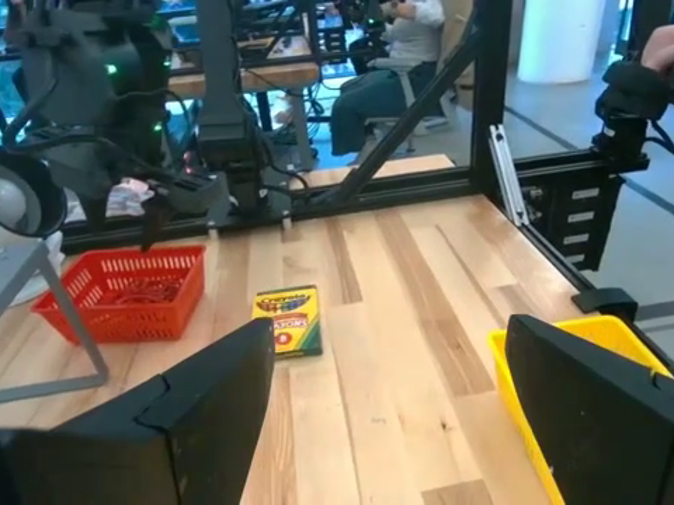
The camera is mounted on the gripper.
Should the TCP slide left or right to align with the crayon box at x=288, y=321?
Left.
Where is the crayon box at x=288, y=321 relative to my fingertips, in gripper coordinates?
Left by 8.2 centimeters, down by 17.2 centimeters, forward by 32.9 centimeters.
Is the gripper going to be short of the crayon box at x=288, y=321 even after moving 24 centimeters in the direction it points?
Yes.
